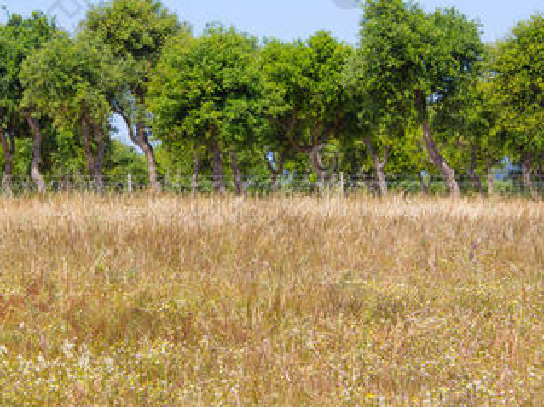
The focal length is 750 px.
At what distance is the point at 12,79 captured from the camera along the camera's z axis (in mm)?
51893

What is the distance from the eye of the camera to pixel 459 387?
4.99m

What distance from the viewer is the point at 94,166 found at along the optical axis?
2388 inches

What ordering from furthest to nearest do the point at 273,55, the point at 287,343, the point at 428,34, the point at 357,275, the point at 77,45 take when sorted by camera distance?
the point at 273,55 > the point at 77,45 > the point at 428,34 > the point at 357,275 > the point at 287,343

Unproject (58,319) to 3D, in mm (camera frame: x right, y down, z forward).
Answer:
(-1954, 1062, 6812)

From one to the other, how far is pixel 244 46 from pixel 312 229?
46.5 meters

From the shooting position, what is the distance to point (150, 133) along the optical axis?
6177cm

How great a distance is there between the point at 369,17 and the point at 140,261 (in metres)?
35.0

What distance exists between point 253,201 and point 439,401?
29.4 ft

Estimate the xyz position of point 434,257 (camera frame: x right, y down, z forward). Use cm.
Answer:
(203, 68, 950)

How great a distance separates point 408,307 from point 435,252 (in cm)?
275

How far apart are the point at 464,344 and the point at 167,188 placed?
10397mm

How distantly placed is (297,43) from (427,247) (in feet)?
179

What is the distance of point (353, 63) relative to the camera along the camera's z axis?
42.6m

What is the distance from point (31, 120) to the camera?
52871 millimetres

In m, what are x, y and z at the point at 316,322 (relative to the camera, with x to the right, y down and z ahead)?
(0.40, 1.07, 6.80)

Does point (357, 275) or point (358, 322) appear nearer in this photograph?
point (358, 322)

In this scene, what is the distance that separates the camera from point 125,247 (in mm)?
9681

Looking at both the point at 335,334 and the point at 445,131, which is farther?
the point at 445,131

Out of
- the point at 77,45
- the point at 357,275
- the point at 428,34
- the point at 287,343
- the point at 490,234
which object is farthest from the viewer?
the point at 77,45

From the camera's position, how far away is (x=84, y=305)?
7.21 m

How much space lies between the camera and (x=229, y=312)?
6.96 meters

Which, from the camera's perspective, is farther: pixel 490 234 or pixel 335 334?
pixel 490 234
